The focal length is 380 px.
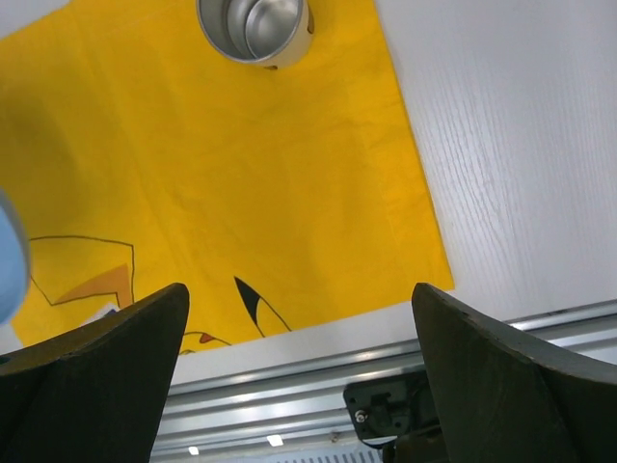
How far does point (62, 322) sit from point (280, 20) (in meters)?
0.445

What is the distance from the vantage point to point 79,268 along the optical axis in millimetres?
451

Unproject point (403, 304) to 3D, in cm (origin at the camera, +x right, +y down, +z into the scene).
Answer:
(9.8, 7.2, 39.0)

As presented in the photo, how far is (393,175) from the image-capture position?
35.4 cm

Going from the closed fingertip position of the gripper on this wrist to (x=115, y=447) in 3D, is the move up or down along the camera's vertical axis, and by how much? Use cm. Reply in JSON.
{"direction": "down", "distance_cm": 3.2}

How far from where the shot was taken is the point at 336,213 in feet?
1.228

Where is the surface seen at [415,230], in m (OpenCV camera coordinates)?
(0.104, -0.005, 0.364)

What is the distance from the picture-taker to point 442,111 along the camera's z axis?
0.333 m

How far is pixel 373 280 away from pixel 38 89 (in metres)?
0.408

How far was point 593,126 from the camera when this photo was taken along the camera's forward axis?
1.034ft

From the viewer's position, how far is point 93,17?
0.366 m

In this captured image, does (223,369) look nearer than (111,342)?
No

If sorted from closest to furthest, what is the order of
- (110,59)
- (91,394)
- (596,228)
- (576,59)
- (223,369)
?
(91,394), (576,59), (596,228), (110,59), (223,369)

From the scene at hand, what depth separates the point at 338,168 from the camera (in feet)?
1.187

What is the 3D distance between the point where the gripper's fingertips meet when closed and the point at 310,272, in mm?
248

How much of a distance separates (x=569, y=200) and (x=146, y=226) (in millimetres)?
422

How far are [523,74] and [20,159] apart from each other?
523 millimetres

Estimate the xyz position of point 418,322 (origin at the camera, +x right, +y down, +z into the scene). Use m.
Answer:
(0.041, 0.033, 0.141)

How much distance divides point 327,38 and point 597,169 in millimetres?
262

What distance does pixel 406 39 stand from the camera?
32.2cm

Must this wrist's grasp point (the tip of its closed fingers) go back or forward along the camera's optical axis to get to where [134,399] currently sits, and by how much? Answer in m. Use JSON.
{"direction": "back", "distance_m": 0.047}

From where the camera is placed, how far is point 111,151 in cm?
40.1

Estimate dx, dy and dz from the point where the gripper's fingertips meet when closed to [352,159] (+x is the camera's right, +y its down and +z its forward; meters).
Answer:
(0.045, -0.091, 0.208)

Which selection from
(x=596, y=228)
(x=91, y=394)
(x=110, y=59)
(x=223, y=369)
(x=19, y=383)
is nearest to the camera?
(x=19, y=383)

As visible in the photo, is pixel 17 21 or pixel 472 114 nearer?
pixel 472 114

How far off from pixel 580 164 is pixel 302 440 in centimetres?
41.9

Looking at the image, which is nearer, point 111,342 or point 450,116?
point 111,342
